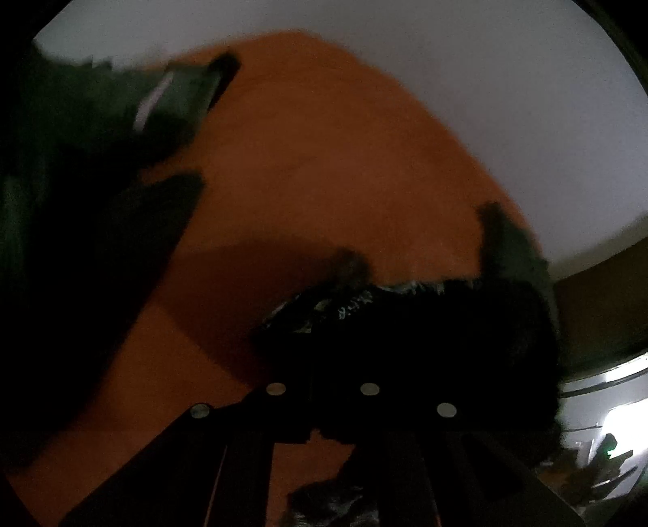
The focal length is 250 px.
Relative to the camera, the spot at (420, 114) sits at a depth of 0.601 m.
The camera is separated from the spot at (424, 109) by 0.650 m.
In this image, the depth of the spot at (410, 98) is roughly 0.638 m.
The direct distance between the spot at (410, 98) and the spot at (420, 114) works out to 0.106 m.
